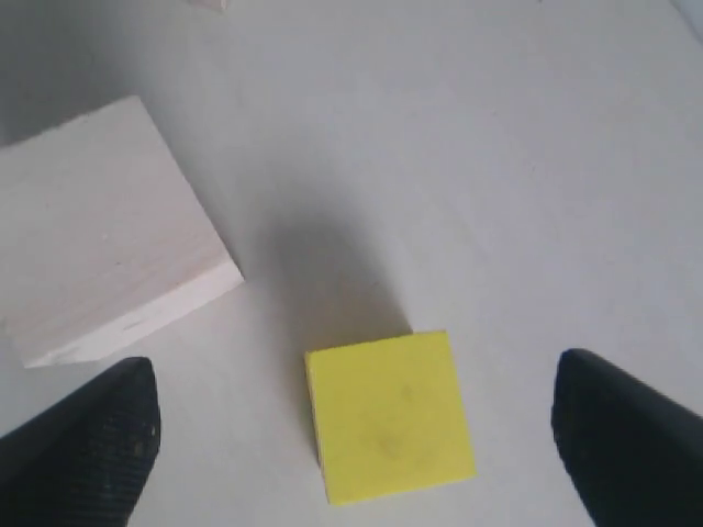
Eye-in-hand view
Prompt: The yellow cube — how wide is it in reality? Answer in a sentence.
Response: To fit around the yellow cube, the fingers should spread 5.9 centimeters.

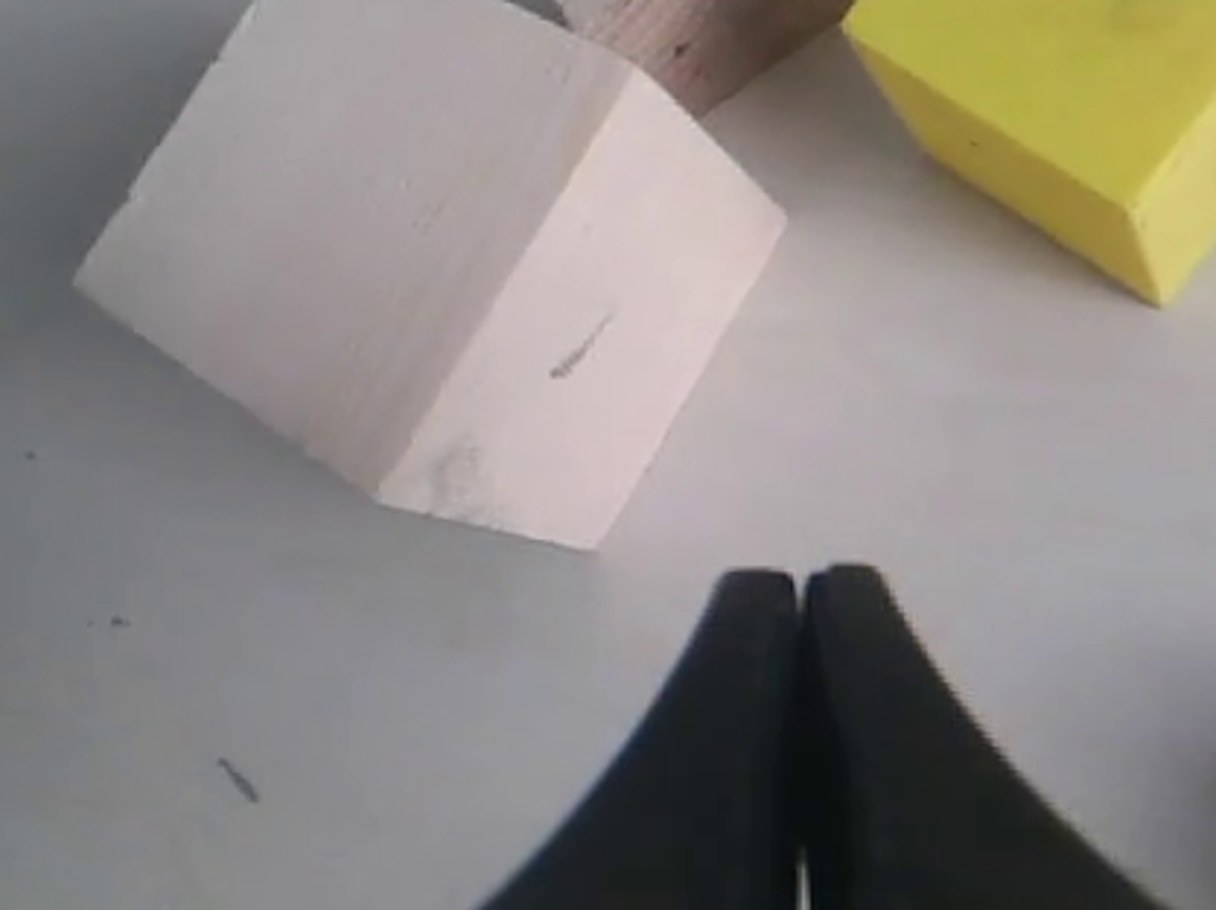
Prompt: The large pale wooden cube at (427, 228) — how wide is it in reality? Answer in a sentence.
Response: To fit around the large pale wooden cube at (427, 228), the fingers should spread 11.0 centimeters.

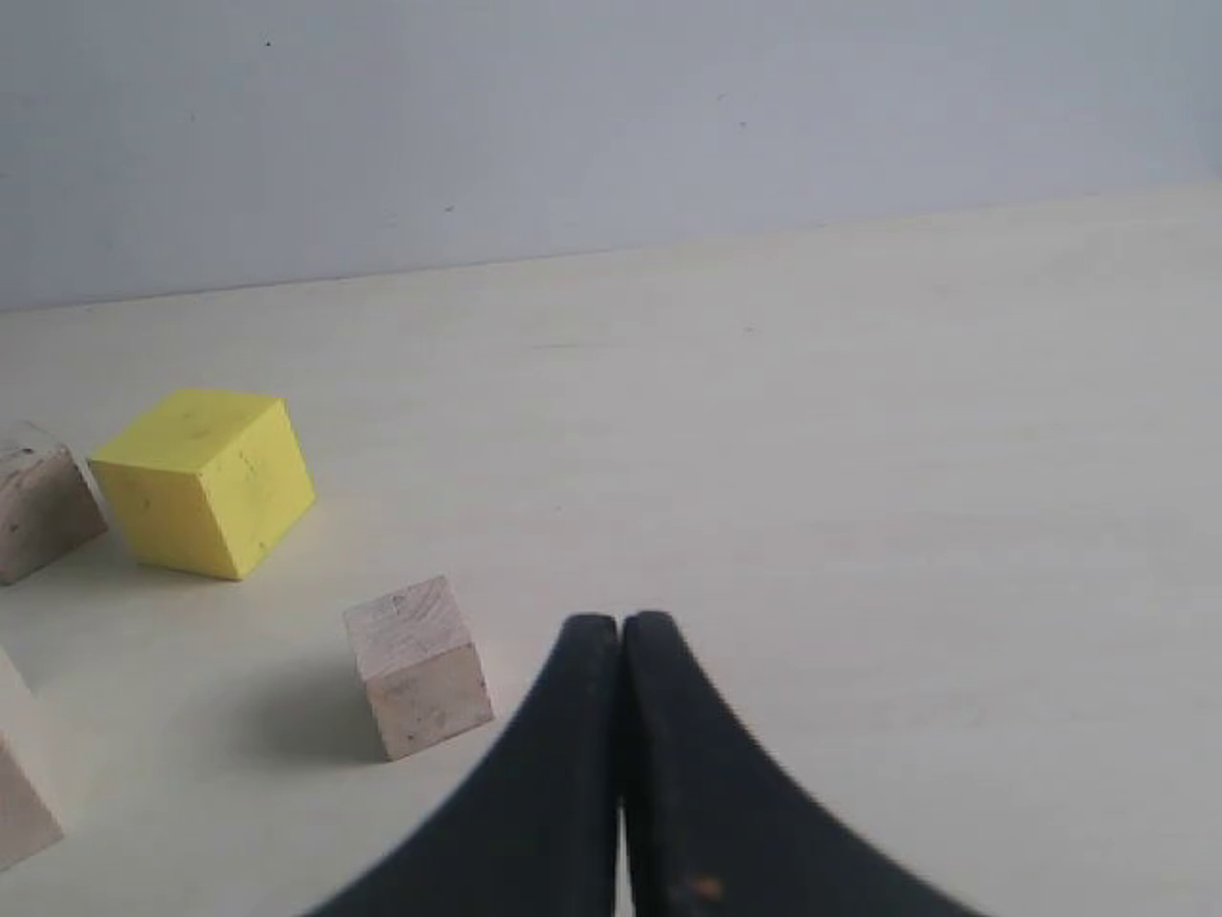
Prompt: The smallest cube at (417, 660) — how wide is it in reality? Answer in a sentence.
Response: To fit around the smallest cube at (417, 660), the fingers should spread 3.7 centimeters.

